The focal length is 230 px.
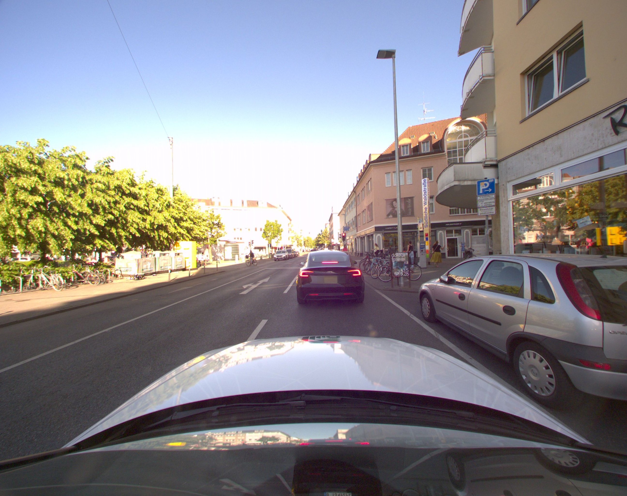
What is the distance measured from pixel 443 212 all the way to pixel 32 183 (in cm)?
2927

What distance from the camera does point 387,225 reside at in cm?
2675

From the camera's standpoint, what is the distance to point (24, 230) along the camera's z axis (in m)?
9.49

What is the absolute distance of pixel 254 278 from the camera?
42.2ft

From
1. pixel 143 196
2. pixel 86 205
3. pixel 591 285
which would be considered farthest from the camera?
pixel 143 196

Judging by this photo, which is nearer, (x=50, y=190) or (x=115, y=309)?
(x=115, y=309)

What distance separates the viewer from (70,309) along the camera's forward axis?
730cm

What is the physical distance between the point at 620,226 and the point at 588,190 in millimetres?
8327

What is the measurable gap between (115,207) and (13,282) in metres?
5.70

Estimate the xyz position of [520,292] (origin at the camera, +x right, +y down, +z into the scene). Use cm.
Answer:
(221, 49, 256)

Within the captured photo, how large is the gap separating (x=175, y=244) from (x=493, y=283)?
21.6 meters

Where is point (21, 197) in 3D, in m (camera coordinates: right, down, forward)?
(-12.20, -1.98, 9.66)

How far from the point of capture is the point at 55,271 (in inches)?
407

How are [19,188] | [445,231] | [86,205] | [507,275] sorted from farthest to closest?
[445,231]
[86,205]
[19,188]
[507,275]

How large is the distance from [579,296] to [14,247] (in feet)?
56.4

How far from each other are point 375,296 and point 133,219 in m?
15.2

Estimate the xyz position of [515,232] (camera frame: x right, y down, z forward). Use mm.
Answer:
(6810, -493, 8092)

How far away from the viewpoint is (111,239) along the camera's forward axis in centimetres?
1417

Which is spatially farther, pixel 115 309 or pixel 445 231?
pixel 445 231

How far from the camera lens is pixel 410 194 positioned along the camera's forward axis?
26.0 meters

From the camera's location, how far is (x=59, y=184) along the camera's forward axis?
37.4 feet

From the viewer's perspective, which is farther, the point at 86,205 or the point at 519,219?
the point at 86,205

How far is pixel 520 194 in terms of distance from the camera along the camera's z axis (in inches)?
303
